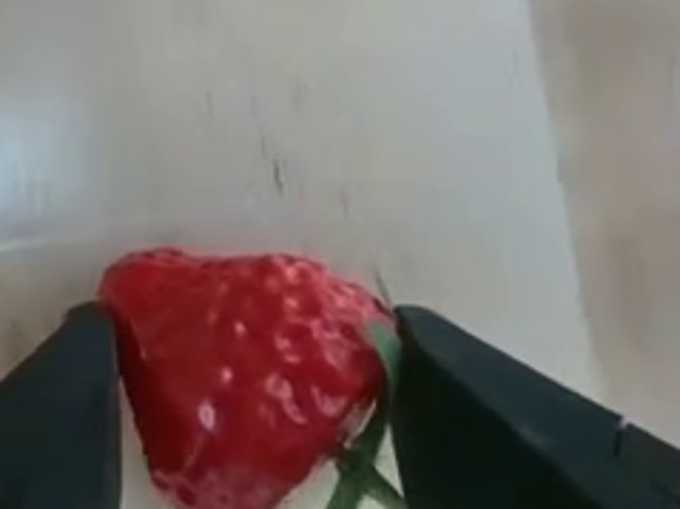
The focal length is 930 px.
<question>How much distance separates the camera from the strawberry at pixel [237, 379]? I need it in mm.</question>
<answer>95 mm</answer>
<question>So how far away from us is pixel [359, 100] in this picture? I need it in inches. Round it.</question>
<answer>5 in</answer>
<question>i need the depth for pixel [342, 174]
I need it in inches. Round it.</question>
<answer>5 in</answer>
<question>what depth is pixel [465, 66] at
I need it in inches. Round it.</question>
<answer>5 in</answer>
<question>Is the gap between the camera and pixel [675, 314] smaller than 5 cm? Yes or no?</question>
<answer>No</answer>
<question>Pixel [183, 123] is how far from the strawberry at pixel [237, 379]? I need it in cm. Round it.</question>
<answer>4 cm</answer>
